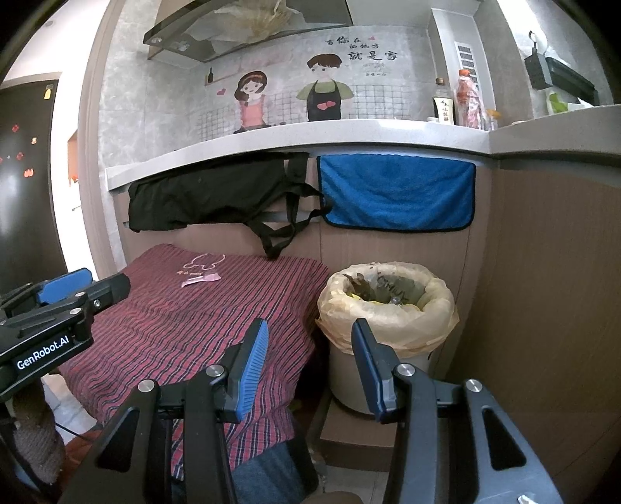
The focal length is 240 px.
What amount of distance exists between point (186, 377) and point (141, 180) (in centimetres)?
74.8

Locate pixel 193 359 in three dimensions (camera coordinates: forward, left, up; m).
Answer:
(0.281, 0.159, -0.133)

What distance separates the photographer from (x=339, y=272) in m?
0.50

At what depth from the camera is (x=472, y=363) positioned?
45.4 cm

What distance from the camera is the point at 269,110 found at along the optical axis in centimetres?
100.0

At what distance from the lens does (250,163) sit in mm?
551

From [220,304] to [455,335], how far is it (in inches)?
24.07

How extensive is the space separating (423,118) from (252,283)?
3.237 feet

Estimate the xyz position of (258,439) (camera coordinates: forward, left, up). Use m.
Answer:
(0.224, 0.061, -0.211)

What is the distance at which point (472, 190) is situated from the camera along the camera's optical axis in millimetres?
421

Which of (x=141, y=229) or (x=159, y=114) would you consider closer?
(x=141, y=229)

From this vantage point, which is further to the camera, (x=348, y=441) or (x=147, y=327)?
(x=348, y=441)

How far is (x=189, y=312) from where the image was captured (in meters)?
0.39

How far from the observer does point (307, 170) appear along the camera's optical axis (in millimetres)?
524

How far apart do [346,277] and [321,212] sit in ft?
0.50

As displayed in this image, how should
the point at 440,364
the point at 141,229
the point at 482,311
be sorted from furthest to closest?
the point at 141,229
the point at 440,364
the point at 482,311

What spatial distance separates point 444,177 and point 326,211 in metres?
0.28

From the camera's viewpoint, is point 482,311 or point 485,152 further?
point 482,311

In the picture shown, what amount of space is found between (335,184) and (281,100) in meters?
0.80

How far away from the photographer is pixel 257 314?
38.8 centimetres

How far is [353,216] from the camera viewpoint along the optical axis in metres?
0.52

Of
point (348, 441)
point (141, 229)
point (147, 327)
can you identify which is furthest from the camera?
point (141, 229)

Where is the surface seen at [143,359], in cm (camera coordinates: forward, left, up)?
(27.0, 24.5, -14.3)
